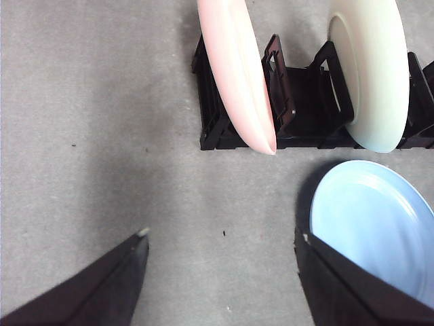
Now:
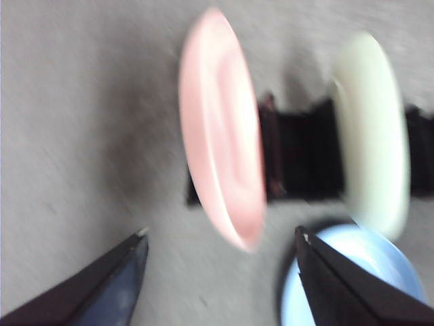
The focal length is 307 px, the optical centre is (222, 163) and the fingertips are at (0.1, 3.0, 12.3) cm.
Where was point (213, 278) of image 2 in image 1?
[232, 211]
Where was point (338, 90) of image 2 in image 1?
[340, 21]
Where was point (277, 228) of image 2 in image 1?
[289, 169]
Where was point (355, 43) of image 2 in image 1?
out of view
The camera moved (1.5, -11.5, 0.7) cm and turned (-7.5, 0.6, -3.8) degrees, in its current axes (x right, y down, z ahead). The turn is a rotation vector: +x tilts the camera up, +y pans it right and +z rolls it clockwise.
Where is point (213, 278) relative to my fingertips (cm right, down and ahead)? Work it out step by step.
Same point in image 1: (232, 211)
Lens distortion: small
Without the rotation = (232, 211) rotated by (7.5, -0.6, 3.8) degrees = (227, 171)
Shift in y = 171 - 278 = -107 px
Pixels from centre = 171 - 163 = 8 px
Depth = (focal length * move down - pixels from centre * move ahead) / shift = (307 * (-11.5) - 8 * 0.7) / (-107) = (-3530.5 - 5.6) / (-107) = -3536.1 / (-107) = 33.0 cm
Right of the camera = (x - centre x) * depth / focal length = (213 - 222) * 33.0 / 307 = -1.0 cm
Down from the camera = (y - centre y) * depth / focal length = (278 - 163) * 33.0 / 307 = 12.4 cm
Offset = (right, down, depth) - fingertips = (-1.0, 12.4, 33.0) - (0.1, 3.0, 12.3) = (-1.1, 9.4, 20.7) cm
Between the fingers? no
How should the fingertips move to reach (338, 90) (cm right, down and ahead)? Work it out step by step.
Same point in image 1: (340, 21)
Lens distortion: small
Without the rotation = (340, 21) rotated by (7.5, -0.6, 3.8) degrees = (356, -22)
Shift in y = -22 - 90 = -112 px
Pixels from centre = -22 - 163 = -185 px
Depth = (focal length * move down - pixels from centre * move ahead) / shift = (307 * (-11.5) - (-185) * 0.7) / (-112) = (-3530.5 - (-129.5)) / (-112) = -3401 / (-112) = 30.4 cm
Right of the camera ~ 11.4 cm
Down from the camera ~ -7.1 cm
Offset = (right, down, depth) - fingertips = (11.4, -7.1, 30.4) - (0.1, 3.0, 12.3) = (11.3, -10.1, 18.1) cm
Between the fingers? no
